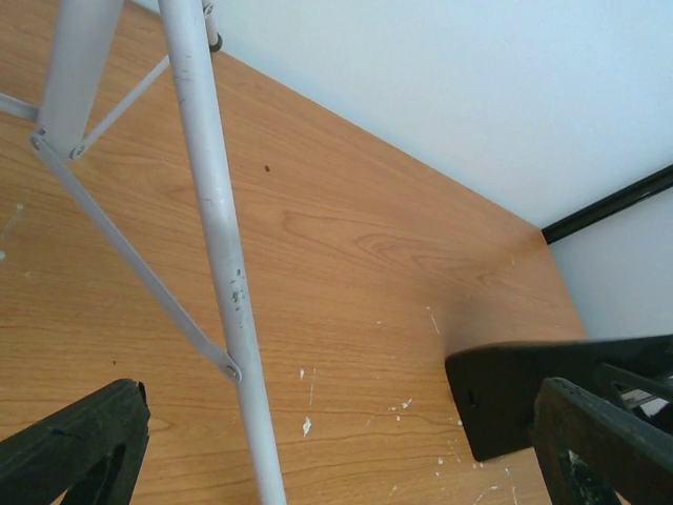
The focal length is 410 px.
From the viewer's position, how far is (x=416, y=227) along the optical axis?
21.29 inches

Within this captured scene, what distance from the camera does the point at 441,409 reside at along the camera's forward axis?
1.333 feet

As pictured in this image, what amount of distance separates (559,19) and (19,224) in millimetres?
560

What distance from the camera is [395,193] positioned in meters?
0.546

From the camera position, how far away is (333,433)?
312 mm

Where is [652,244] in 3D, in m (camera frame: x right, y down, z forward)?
(0.608, -0.017, 0.774)

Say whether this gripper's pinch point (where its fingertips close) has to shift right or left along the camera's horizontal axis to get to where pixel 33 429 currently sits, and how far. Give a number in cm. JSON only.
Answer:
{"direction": "left", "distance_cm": 5.1}

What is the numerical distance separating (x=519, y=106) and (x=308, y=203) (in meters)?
0.367

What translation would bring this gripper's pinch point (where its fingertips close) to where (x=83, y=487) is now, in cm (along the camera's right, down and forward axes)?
(-5.0, 1.1, -1.6)

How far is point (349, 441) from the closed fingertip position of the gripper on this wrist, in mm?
250

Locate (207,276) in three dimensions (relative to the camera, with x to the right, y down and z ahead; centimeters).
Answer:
(-9.3, 1.7, 30.4)

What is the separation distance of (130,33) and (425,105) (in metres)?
0.362

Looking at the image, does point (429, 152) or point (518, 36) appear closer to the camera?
point (518, 36)

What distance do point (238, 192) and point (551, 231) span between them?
78.0 centimetres

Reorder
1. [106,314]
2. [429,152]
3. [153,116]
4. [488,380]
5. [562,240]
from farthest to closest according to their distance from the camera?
[562,240] → [429,152] → [488,380] → [153,116] → [106,314]

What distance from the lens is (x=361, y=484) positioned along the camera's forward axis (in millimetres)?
308

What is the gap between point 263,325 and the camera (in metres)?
0.316

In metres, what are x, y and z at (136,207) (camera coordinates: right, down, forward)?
(-0.140, -0.033, 0.291)

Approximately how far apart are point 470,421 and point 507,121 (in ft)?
1.398

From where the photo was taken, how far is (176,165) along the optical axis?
13.03 inches

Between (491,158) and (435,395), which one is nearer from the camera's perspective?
(435,395)

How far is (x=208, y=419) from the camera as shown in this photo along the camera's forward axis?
0.257 metres

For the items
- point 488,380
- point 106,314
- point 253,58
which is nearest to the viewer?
point 106,314

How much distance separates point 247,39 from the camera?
1.454 ft

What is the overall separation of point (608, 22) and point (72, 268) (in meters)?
0.605

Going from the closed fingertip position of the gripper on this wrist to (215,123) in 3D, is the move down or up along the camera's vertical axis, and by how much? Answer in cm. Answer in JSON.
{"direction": "up", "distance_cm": 7.9}
